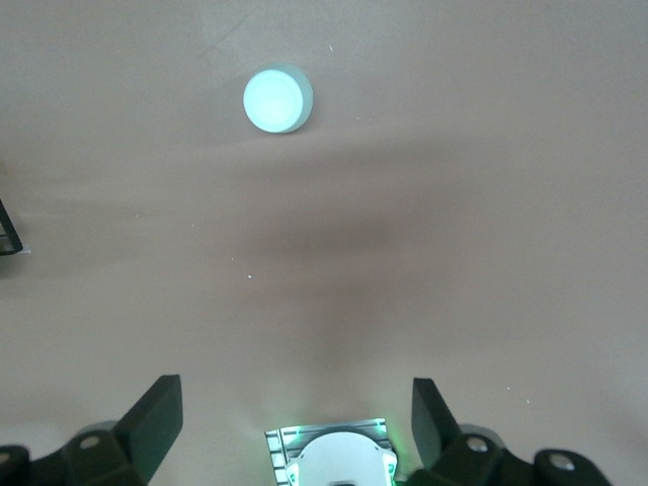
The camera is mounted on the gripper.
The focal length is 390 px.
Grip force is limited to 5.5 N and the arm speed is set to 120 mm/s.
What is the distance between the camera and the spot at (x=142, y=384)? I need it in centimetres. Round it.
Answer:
Approx. 60 centimetres.
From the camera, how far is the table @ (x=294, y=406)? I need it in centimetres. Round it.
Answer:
Approx. 63 centimetres.
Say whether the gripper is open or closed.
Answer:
The gripper is open.
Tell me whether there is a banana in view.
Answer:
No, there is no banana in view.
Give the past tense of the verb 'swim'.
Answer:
The past tense of 'swim' is 'swam'.
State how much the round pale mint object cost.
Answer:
Can't tell from a photo.
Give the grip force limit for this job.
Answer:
The grip force limit is 5.5 N.
